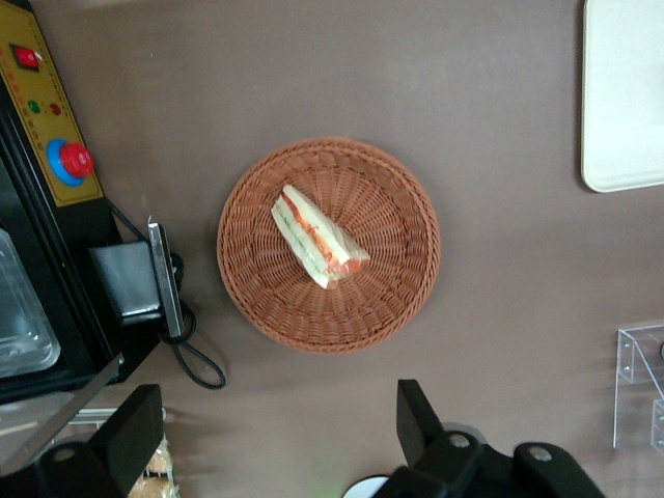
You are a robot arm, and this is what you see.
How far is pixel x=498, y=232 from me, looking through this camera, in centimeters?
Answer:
Approximately 57.6 cm.
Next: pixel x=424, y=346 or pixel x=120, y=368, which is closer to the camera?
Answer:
Pixel x=120, y=368.
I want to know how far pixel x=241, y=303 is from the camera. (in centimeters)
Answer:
Approximately 55.2 cm.
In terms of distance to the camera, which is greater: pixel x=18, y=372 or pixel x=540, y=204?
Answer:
Pixel x=540, y=204.
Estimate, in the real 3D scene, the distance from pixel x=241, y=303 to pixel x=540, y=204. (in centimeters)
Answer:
Approximately 43.9 cm.
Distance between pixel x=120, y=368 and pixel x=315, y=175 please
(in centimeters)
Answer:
Approximately 35.5 cm.
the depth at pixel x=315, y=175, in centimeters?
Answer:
Approximately 54.2 cm.
